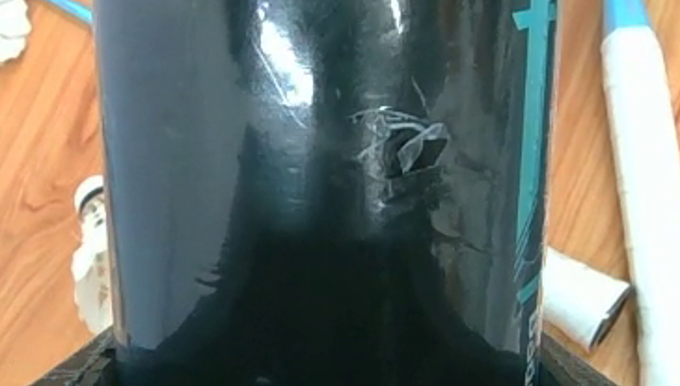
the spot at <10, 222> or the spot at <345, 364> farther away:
The spot at <10, 222>.
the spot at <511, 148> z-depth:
3.8 in.
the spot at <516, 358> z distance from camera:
4.1 in.
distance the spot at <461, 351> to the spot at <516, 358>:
0.5 in.
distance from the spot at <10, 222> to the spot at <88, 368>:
13.7 in.
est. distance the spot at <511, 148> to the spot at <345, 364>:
1.3 in.
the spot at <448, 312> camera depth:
3.7 in.
